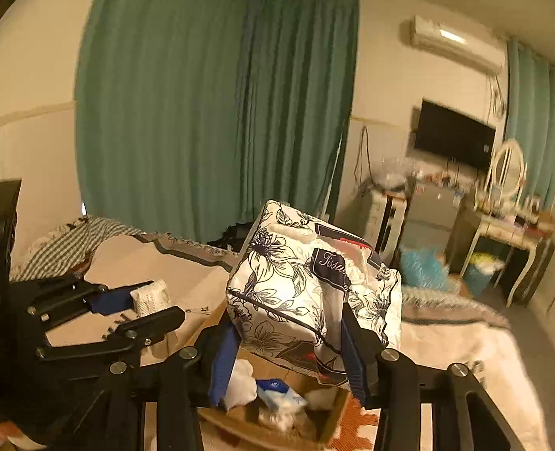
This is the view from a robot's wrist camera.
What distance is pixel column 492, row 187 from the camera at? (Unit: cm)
~141 cm
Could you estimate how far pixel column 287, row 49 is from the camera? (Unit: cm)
~174 cm
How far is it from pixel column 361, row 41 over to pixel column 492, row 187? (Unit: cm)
~161 cm
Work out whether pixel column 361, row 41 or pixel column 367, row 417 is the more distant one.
pixel column 361, row 41
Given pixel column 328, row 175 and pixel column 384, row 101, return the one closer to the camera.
pixel column 384, row 101
